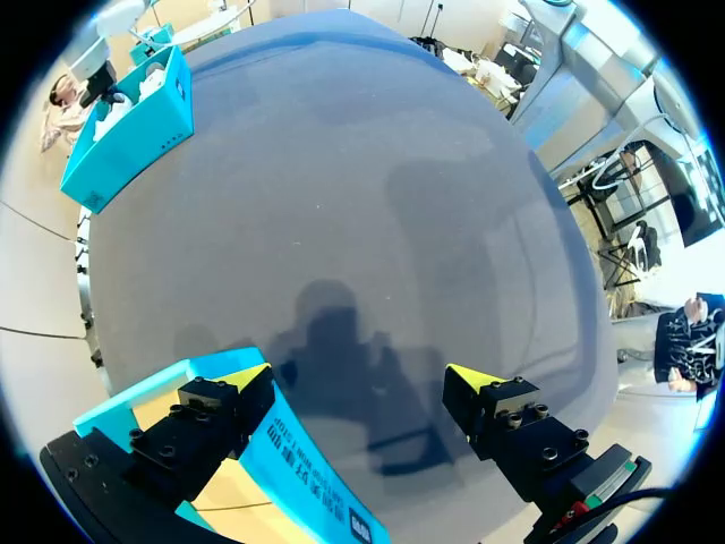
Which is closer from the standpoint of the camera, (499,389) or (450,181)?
(499,389)

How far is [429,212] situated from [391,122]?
182 millimetres

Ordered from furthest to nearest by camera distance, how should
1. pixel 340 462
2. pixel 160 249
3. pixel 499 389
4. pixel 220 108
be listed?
pixel 220 108, pixel 160 249, pixel 340 462, pixel 499 389

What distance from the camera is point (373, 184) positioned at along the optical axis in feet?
1.044

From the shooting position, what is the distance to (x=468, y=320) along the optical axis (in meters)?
0.293

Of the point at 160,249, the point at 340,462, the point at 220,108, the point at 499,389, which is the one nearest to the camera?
the point at 499,389

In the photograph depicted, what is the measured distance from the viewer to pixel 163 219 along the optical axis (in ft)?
0.918

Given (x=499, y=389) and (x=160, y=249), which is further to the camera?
(x=160, y=249)

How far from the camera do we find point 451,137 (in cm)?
35.5

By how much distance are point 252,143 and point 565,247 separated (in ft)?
1.974

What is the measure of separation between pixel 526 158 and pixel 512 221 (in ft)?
0.638

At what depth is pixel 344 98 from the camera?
1.160 ft

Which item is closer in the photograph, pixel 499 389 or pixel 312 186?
pixel 499 389

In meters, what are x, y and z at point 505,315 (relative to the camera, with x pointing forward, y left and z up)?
(0.299, -0.211, -0.055)

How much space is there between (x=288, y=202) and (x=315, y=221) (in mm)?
49

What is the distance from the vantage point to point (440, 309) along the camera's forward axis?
29.2cm

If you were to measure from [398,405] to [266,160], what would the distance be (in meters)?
0.387

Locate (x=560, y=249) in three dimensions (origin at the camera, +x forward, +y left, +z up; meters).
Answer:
(0.336, -0.379, 0.052)

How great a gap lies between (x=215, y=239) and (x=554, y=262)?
1.808 feet

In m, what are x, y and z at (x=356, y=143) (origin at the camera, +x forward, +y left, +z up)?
(0.331, 0.007, 0.208)

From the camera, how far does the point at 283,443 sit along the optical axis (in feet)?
0.582

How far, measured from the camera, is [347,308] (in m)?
0.282

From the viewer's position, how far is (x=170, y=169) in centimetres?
29.7
